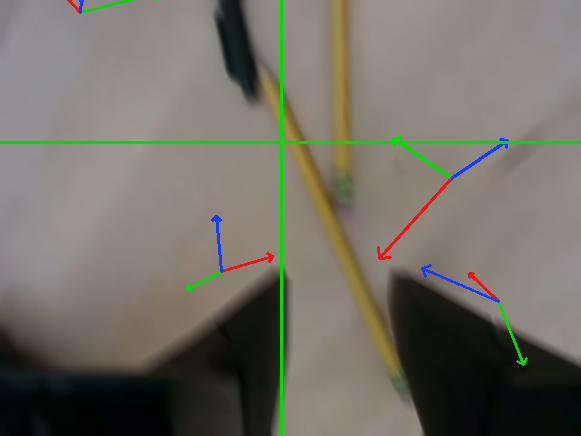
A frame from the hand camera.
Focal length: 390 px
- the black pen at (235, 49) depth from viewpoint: 18 cm
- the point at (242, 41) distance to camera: 18 cm
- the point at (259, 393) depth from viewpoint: 8 cm
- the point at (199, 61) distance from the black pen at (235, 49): 2 cm
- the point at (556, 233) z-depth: 17 cm
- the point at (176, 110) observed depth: 20 cm
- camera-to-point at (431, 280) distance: 19 cm
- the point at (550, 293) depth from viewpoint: 18 cm
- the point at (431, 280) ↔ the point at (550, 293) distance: 5 cm
